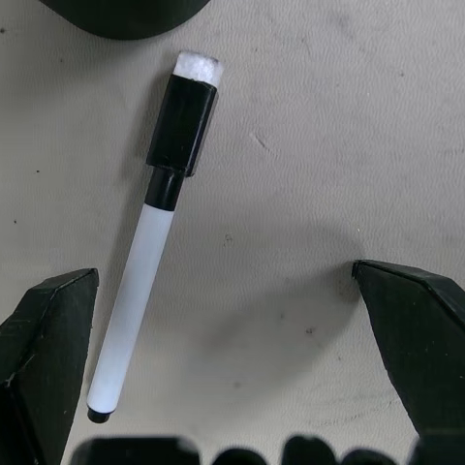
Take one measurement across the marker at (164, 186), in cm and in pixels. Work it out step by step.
Physical size ≈ 11.3 cm
Opposite edges: (96, 422), (202, 56)
Apparent size = √((202 − 96)² + (422 − 56)²) = 381 px
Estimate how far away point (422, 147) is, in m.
0.097
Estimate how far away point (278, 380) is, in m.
0.116
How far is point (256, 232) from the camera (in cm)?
10.6
